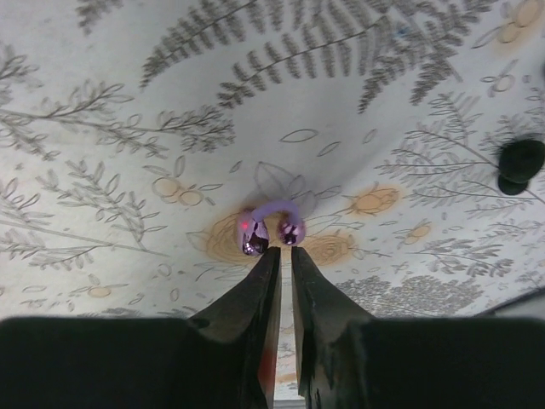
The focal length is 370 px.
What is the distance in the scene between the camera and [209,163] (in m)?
0.126

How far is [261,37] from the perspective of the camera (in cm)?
9.6

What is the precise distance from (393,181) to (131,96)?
104 millimetres

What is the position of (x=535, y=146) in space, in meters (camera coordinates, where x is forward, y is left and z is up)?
(0.143, -0.106, 0.023)

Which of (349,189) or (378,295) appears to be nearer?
(349,189)

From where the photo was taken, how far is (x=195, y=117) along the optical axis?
0.365 ft

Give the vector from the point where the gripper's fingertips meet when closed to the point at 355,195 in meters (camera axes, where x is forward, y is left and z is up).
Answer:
(0.006, -0.030, 0.024)

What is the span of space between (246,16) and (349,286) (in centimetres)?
17.1

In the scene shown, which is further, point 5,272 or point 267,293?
point 5,272

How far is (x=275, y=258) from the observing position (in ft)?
0.430

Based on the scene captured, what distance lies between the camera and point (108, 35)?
89 mm

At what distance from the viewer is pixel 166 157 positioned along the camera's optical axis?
0.121 metres

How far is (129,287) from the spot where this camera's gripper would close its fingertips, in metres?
0.080

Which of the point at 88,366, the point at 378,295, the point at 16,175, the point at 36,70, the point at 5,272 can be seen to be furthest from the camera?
the point at 378,295

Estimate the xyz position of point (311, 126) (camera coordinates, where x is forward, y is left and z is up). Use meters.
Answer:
(0.122, -0.013, 0.026)

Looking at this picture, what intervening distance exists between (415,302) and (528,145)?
0.155m

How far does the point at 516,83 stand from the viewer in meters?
0.124

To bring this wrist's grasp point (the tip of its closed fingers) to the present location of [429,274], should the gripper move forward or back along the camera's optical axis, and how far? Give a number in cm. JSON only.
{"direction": "forward", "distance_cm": 8.3}

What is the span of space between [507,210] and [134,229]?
0.184m

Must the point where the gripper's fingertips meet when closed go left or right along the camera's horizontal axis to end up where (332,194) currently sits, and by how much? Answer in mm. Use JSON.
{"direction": "right", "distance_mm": 19}

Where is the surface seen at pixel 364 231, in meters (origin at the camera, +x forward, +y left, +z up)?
(0.178, -0.045, -0.013)

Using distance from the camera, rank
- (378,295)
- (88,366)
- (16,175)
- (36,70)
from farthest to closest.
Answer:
(378,295), (16,175), (36,70), (88,366)

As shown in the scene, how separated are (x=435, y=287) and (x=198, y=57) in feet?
0.738

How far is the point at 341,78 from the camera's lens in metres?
0.110

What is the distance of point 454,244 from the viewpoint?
0.679ft

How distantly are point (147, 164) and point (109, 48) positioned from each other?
0.039 meters

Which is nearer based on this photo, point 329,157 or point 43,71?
point 43,71
